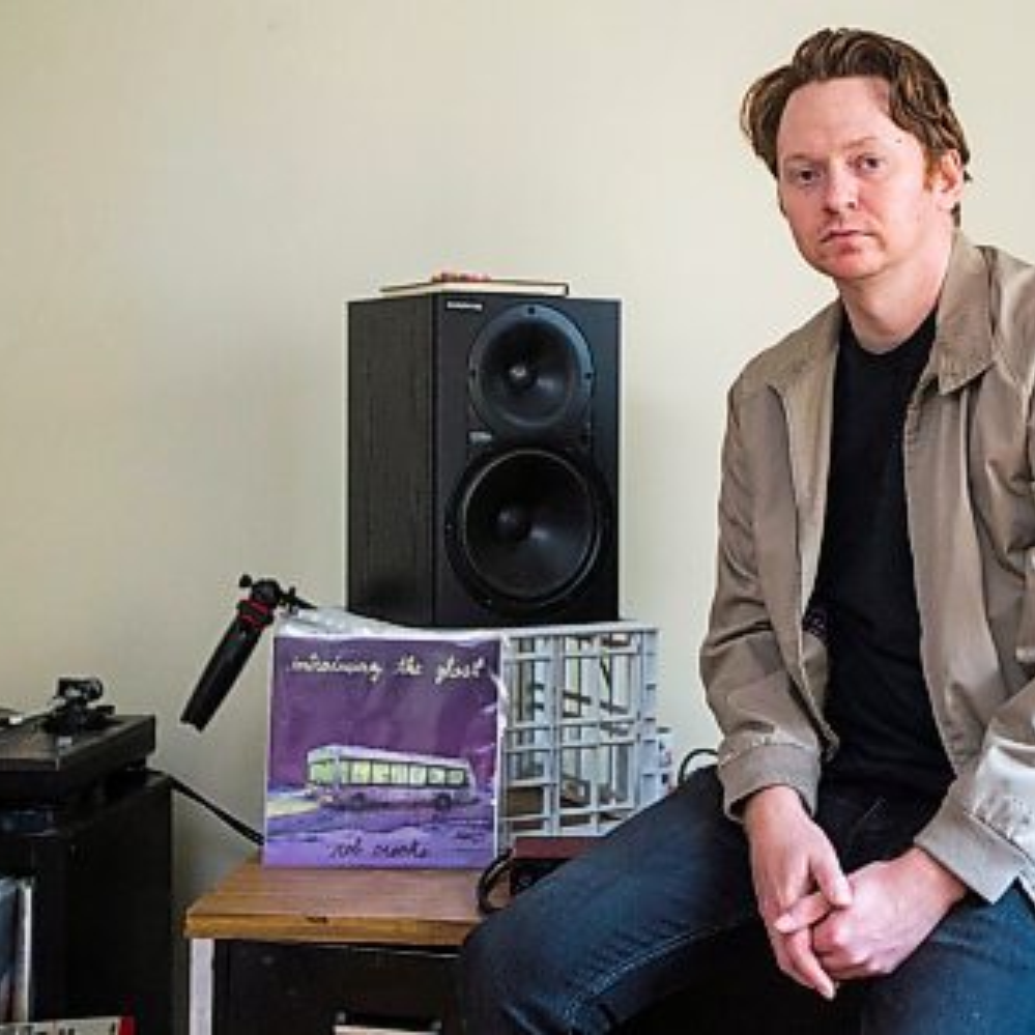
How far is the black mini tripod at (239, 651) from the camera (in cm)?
223.6
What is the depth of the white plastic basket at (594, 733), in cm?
216.6
